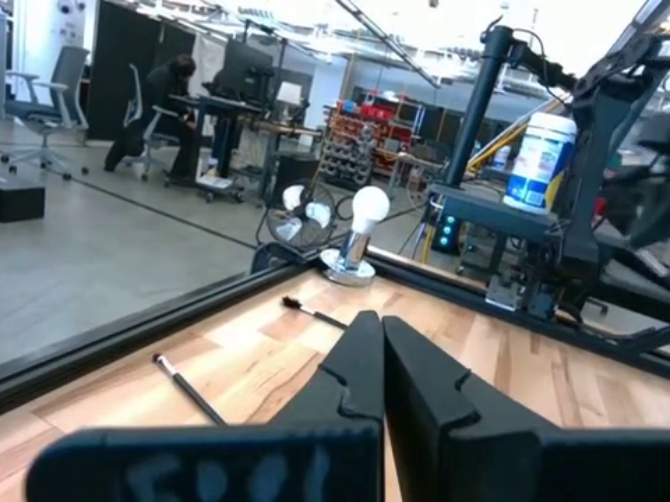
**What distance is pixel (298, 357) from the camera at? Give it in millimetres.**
~381mm

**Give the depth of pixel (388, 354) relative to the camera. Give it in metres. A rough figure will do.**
~0.08m

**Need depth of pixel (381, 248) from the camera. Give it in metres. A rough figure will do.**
~0.66m

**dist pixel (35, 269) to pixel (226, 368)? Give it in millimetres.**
~1768mm

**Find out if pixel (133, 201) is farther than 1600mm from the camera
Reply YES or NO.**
YES

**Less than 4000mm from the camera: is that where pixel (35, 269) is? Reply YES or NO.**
YES

